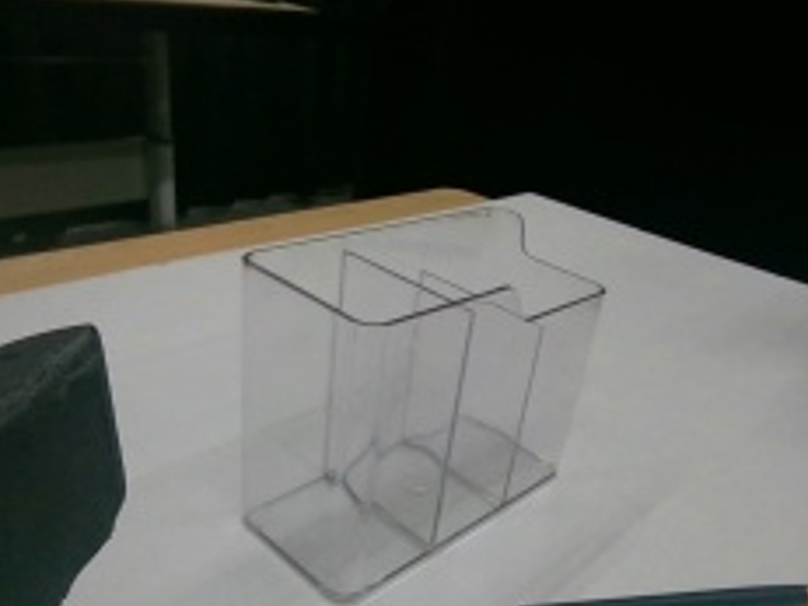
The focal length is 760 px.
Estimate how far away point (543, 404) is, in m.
0.289
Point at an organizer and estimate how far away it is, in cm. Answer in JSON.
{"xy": [421, 415], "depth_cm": 23.1}
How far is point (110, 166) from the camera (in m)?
1.856
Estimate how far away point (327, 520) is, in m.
0.240
